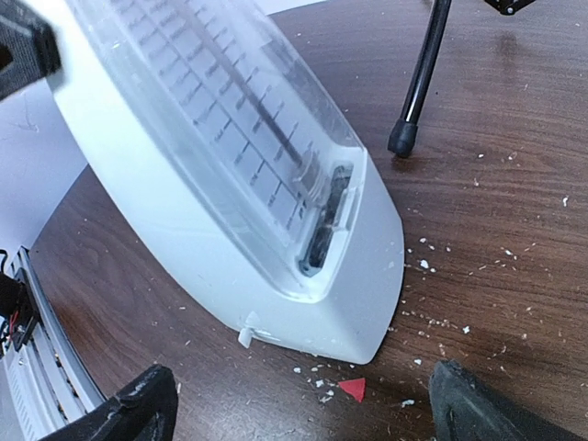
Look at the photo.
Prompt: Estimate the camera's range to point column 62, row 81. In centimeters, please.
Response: 6.7 centimeters

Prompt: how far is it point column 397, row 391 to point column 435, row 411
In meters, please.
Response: 0.050 meters

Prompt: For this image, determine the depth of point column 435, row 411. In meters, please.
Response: 0.084 meters

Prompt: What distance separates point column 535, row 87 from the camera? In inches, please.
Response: 7.8 inches

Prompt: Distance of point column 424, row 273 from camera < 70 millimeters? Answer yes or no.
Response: no

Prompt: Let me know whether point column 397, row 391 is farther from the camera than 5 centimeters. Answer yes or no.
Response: yes

